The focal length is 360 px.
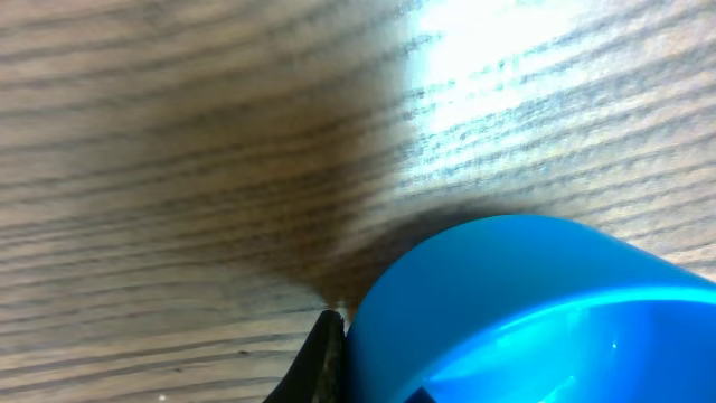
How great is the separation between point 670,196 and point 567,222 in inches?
1.36

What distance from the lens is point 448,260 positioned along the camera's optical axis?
0.08 metres

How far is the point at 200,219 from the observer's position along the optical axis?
0.10 m

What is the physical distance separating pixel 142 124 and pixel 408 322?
82mm

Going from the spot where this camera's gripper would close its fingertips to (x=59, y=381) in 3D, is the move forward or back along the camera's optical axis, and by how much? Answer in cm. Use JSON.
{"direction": "forward", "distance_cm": 1.9}

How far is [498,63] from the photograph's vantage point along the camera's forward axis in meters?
0.09

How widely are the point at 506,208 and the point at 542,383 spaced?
0.172ft

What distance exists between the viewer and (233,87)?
0.09 meters

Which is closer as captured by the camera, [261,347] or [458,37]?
[458,37]

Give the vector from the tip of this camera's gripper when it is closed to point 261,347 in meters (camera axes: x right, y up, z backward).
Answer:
(-0.029, -0.011, -0.015)

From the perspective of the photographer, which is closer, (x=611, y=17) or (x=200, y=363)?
(x=611, y=17)

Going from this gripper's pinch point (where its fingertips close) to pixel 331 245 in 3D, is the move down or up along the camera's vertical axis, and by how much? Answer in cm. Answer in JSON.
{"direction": "up", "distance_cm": 2.2}

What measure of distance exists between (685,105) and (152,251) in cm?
14.7

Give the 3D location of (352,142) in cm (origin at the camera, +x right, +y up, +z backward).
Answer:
(-0.2, 1.5, -9.4)

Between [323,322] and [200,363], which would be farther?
[200,363]

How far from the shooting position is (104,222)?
0.10 m

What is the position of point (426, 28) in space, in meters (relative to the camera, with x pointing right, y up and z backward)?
(0.016, 0.042, -0.087)

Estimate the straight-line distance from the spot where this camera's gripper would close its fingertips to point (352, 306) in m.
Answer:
0.01

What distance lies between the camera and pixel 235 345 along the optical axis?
11.0 cm

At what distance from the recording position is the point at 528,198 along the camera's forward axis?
0.322 ft

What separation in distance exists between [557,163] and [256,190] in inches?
3.16

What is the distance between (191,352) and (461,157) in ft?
0.32

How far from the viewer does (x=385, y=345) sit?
0.07 metres

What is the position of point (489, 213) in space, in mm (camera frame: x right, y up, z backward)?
(36, -3, -99)

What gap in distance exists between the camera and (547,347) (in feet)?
0.33
